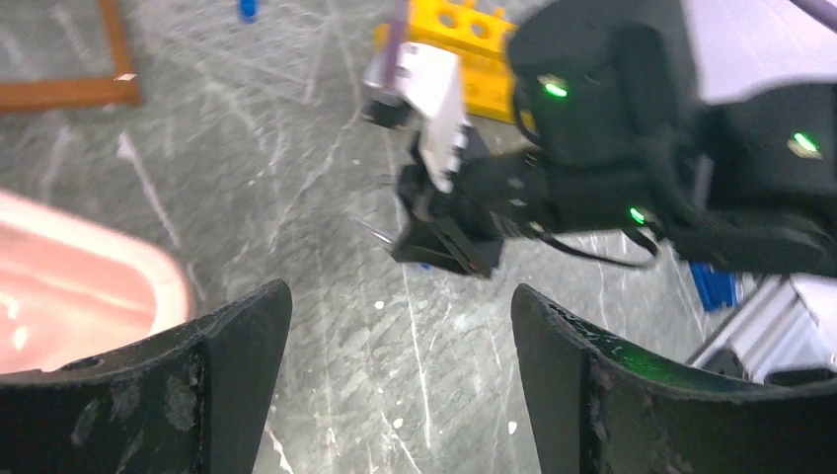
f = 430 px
camera-to-yellow holed rack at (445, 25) distance:
0.361 m
lateral correction for the yellow holed rack:
0.027 m right
